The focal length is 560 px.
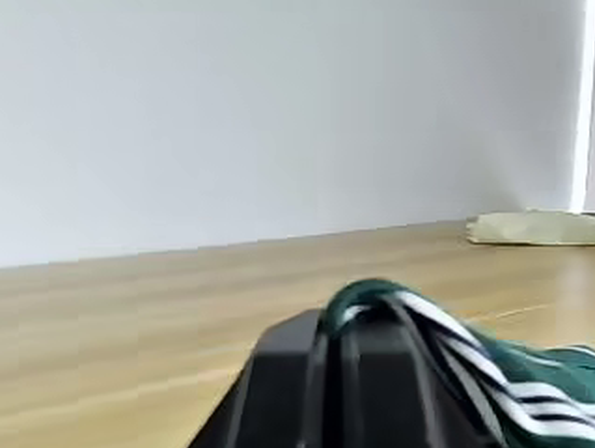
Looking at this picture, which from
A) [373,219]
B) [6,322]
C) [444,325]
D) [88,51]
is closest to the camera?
[444,325]

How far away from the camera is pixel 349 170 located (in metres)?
0.839

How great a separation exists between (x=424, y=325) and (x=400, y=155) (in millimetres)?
802

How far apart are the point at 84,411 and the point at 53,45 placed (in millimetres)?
481

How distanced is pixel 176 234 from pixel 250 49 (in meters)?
0.259

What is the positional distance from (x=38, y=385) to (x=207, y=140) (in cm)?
44.9

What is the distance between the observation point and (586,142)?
3.324 ft

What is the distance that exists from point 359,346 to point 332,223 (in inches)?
30.05

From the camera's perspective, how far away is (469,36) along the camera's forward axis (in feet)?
2.932

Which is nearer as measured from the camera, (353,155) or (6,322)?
(6,322)

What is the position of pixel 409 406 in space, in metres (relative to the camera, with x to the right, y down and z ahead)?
(0.013, 0.021, 0.064)

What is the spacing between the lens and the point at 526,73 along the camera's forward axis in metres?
0.946

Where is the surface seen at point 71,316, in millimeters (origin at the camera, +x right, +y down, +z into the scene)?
(-192, 80, 489)

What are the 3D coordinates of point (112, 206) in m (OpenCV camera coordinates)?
(-0.224, -0.020, 0.701)

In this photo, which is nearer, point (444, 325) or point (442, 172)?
point (444, 325)

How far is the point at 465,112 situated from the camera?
90.8cm

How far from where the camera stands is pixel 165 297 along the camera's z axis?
0.539 metres

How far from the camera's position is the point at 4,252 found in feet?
2.161

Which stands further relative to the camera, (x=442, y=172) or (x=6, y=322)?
(x=442, y=172)

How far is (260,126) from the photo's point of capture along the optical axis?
2.526 ft

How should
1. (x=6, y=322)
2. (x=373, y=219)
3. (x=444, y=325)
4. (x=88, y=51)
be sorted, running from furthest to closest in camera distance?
(x=373, y=219)
(x=88, y=51)
(x=6, y=322)
(x=444, y=325)

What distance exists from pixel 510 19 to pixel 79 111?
0.675m

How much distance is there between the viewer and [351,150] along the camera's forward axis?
32.89 inches
